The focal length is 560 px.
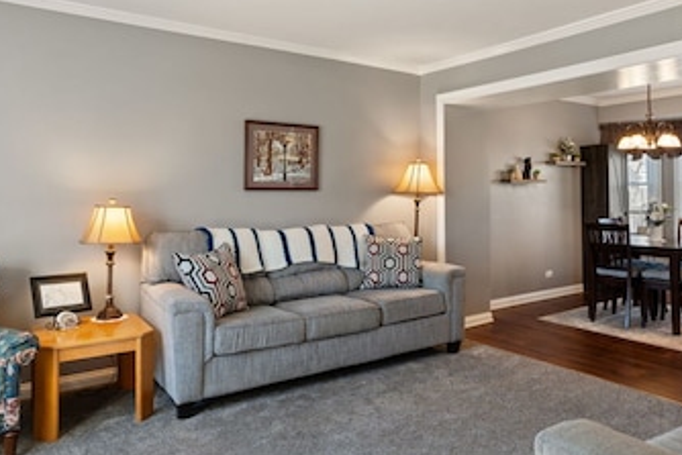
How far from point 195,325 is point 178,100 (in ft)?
5.56

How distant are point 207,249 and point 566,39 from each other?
9.50ft

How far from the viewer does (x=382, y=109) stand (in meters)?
4.96

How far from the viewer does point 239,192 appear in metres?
4.38

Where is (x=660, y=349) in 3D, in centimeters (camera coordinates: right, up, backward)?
(250, -95, -412)

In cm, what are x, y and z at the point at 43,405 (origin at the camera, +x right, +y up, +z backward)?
(-142, -86, -303)

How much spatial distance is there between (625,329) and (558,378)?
163 centimetres

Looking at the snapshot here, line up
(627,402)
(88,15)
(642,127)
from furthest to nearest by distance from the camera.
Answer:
(642,127)
(88,15)
(627,402)

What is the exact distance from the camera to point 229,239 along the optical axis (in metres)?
4.05

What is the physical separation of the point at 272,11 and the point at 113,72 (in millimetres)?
1122

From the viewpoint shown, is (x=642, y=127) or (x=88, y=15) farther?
(x=642, y=127)

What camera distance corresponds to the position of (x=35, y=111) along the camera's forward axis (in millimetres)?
3656

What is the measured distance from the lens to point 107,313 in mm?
3520

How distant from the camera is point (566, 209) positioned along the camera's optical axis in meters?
6.56

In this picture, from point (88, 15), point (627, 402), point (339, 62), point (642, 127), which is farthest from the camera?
point (642, 127)

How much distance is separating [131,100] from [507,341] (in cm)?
335

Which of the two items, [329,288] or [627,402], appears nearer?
[627,402]

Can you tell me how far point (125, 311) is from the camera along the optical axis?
4.00 metres

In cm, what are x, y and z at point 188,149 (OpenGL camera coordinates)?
(-105, 56, -415)

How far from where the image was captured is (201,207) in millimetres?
4230

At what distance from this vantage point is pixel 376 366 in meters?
4.00

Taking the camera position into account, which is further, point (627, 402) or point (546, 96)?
point (546, 96)

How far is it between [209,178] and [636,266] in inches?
148
